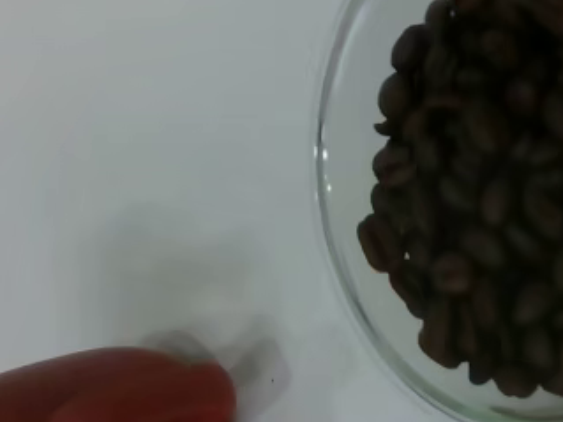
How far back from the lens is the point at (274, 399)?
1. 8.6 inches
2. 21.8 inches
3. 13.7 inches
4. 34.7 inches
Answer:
3
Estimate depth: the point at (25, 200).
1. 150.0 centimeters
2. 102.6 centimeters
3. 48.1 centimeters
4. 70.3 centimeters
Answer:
3
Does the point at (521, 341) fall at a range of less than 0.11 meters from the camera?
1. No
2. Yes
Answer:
1
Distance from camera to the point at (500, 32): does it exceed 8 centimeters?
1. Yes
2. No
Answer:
1
